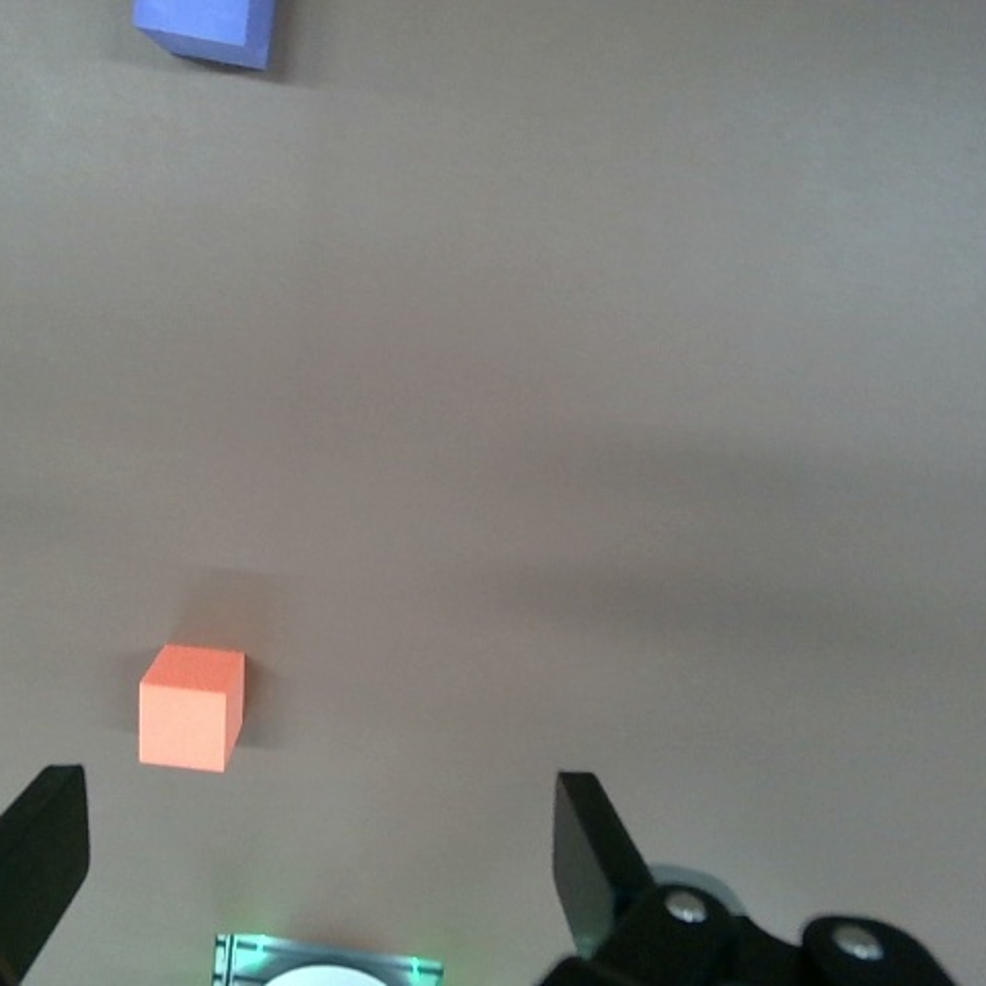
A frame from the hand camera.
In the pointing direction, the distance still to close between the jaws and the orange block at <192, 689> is 36.5 centimetres.
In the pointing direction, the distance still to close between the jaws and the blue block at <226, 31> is 28.0 centimetres.
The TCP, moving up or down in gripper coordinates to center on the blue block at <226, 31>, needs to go 27.1 centimetres up.
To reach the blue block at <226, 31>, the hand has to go left.
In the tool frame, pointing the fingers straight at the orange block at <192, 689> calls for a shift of 11.4 centimetres to the left and 11.4 centimetres down.
